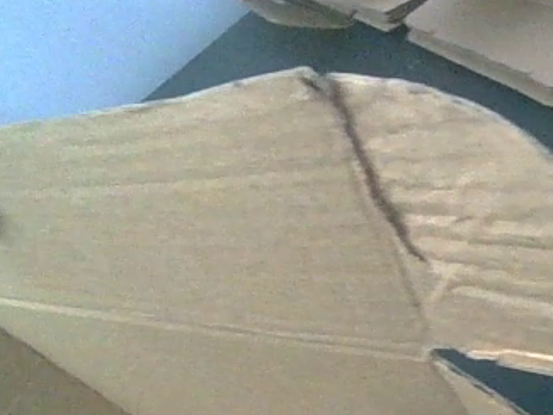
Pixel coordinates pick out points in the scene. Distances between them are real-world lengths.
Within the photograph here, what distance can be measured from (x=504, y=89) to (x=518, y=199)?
1.105ft

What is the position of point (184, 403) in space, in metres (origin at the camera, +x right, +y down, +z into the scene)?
(-0.028, 0.060, 0.205)

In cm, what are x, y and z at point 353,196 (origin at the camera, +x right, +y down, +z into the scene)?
(1.0, -0.1, 8.5)

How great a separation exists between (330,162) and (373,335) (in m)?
0.035

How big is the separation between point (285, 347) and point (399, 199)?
0.057 m

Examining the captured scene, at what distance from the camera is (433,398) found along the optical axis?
112mm

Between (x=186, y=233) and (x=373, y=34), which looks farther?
(x=373, y=34)

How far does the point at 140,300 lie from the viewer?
0.489ft

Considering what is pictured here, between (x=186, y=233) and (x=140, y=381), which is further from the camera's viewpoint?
(x=140, y=381)

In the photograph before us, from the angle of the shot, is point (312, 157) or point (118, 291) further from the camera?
point (118, 291)

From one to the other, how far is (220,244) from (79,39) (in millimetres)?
640

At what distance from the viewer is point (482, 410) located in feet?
0.328

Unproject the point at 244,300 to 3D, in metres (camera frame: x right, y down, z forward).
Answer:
(-0.006, 0.017, 0.123)

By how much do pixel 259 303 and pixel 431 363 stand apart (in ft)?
0.111

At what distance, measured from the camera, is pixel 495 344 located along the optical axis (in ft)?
0.279

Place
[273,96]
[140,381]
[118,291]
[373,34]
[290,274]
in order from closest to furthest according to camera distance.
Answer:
[273,96] < [290,274] < [118,291] < [140,381] < [373,34]

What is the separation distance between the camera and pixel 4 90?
2.285ft

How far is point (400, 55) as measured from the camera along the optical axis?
1.543ft

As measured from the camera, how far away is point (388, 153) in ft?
0.259

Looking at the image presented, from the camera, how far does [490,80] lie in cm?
39.6

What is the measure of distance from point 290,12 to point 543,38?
8.24 inches

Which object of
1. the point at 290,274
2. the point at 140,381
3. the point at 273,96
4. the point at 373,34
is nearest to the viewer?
the point at 273,96

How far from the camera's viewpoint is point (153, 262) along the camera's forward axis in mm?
131
